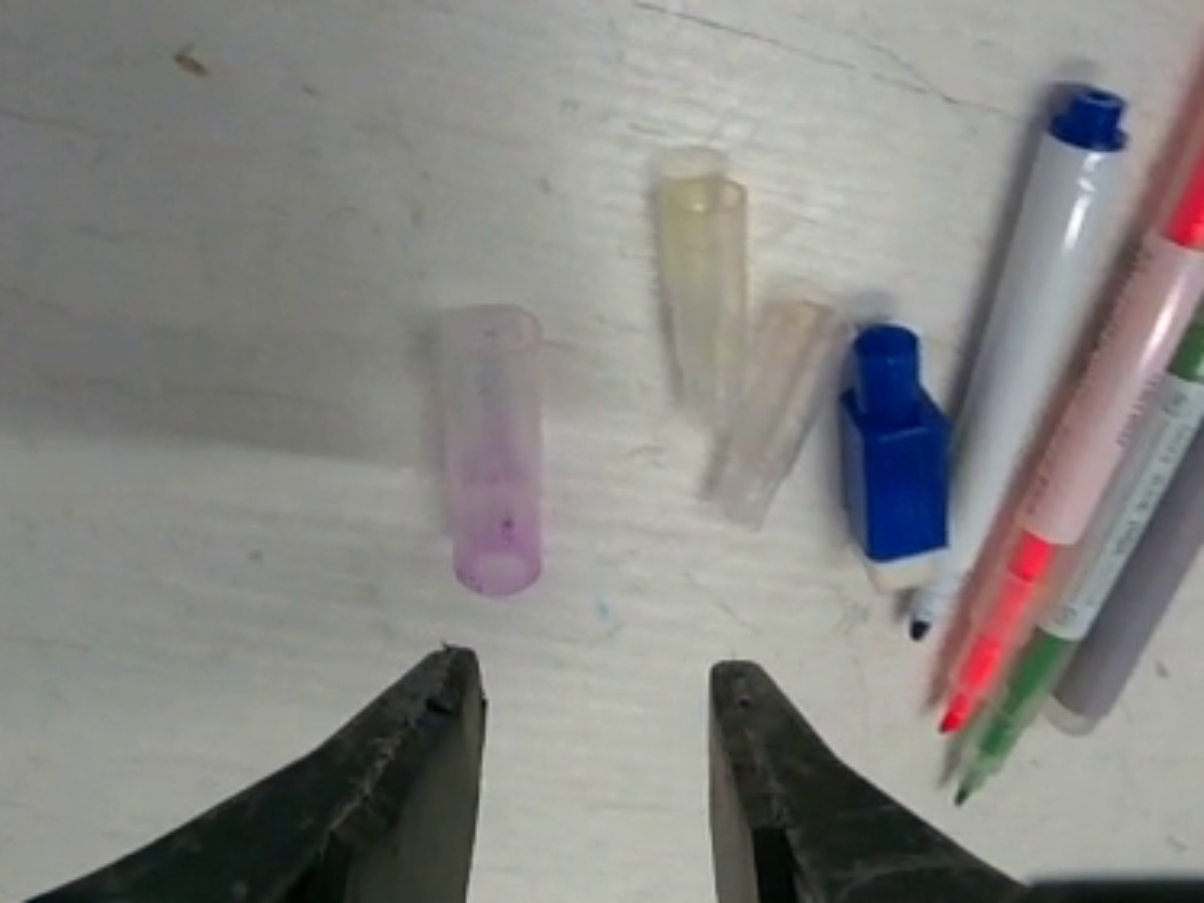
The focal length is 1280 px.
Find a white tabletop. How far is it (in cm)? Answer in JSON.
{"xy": [14, 114], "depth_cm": 13.5}
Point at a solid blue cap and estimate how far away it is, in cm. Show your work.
Location: (894, 445)
Edge pixels: (843, 454), (946, 454)
Apparent size = 946 - 843 = 103 px
Actual size ≈ 1.4 cm
Depth = focal length * actual size / apparent size = 1280 * 1.4 / 103 = 17.4 cm
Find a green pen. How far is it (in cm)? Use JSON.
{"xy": [1192, 373], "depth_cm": 17.8}
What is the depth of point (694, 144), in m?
0.152
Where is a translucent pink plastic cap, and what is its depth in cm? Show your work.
Location: (487, 445)
Edge pixels: (444, 453), (541, 450)
Apparent size = sqrt((541 - 444)^2 + (453 - 450)^2) = 97 px
Actual size ≈ 1.3 cm
Depth = focal length * actual size / apparent size = 1280 * 1.3 / 97 = 17.2 cm
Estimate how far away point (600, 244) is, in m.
0.157
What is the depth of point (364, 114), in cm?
14.2
